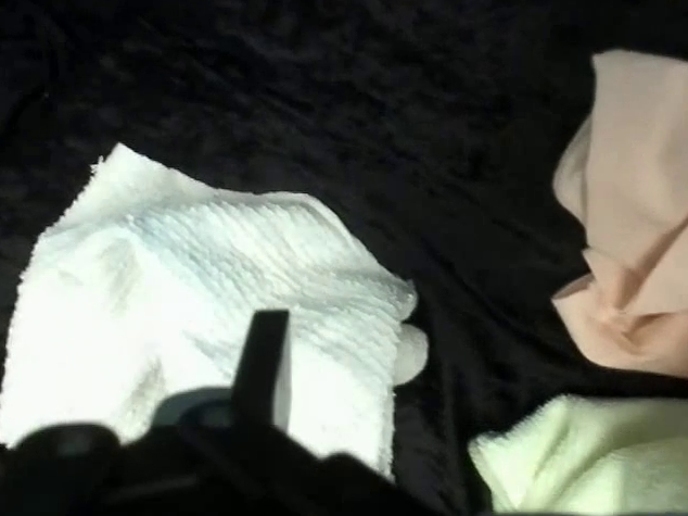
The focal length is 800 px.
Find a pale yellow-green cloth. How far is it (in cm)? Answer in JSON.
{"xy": [602, 457], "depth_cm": 31.5}
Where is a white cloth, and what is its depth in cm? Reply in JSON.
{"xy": [114, 291], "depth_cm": 31.3}
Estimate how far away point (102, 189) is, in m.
0.331
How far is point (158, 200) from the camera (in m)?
0.329
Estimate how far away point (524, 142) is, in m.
0.310
